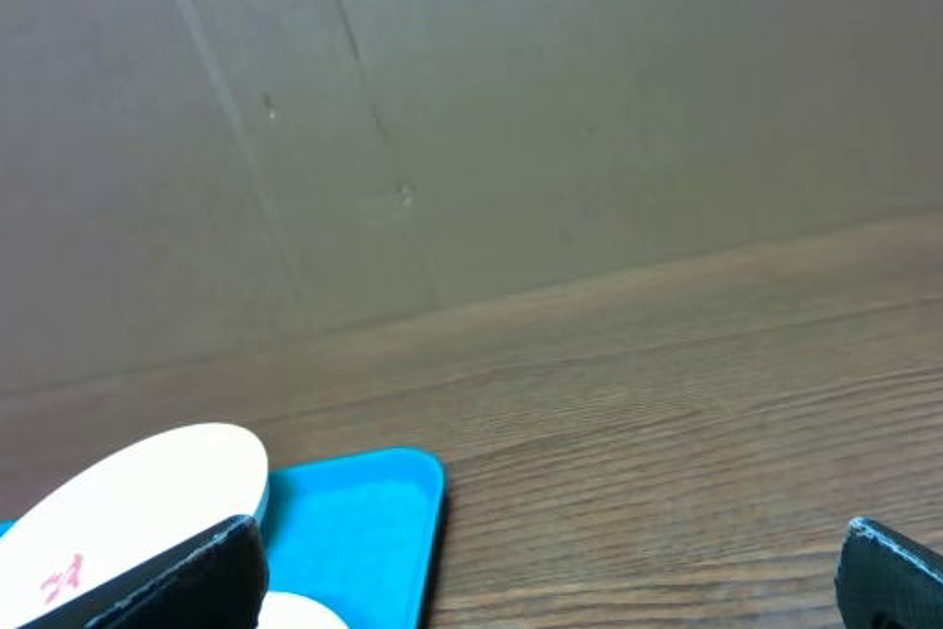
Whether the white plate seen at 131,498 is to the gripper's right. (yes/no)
no

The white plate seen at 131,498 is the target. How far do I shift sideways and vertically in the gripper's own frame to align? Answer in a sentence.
It's 11.6 in to the left and 8.3 in down.

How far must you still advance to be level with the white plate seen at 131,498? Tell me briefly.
10.1 in ahead.

